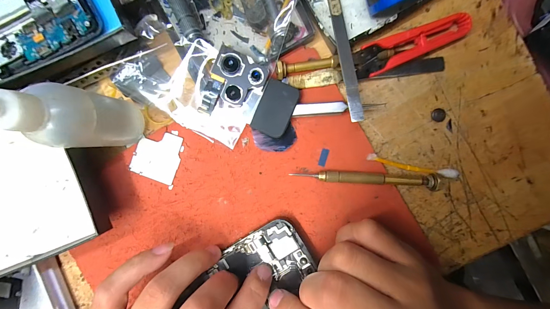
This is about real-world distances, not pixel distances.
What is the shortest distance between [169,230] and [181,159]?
5.9cm

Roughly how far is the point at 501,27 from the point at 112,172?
327mm

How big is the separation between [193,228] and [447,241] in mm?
207

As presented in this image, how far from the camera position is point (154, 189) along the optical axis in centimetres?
19.0

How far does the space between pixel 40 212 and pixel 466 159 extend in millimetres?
372

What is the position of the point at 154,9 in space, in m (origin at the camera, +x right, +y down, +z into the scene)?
(-0.089, -0.107, 0.173)

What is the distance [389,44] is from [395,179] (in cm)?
10.1

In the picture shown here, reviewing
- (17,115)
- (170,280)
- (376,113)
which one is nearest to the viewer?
(17,115)

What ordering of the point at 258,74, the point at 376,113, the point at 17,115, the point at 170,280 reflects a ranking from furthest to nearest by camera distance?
1. the point at 376,113
2. the point at 258,74
3. the point at 170,280
4. the point at 17,115

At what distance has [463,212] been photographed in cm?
18.8

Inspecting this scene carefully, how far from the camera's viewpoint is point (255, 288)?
0.159 m

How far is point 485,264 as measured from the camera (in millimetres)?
622

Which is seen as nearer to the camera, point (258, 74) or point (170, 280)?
point (170, 280)

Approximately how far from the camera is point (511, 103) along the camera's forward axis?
0.606 ft

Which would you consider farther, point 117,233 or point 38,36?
point 117,233

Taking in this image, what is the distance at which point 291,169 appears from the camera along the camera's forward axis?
7.31 inches

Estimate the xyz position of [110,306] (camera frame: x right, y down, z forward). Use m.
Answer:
(-0.096, 0.089, 0.136)

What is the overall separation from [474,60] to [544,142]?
84 millimetres

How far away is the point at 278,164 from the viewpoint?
18.6 cm

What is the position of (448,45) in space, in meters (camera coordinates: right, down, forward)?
(0.137, -0.085, 0.183)

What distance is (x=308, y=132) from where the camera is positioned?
0.185 m

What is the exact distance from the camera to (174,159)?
0.616ft
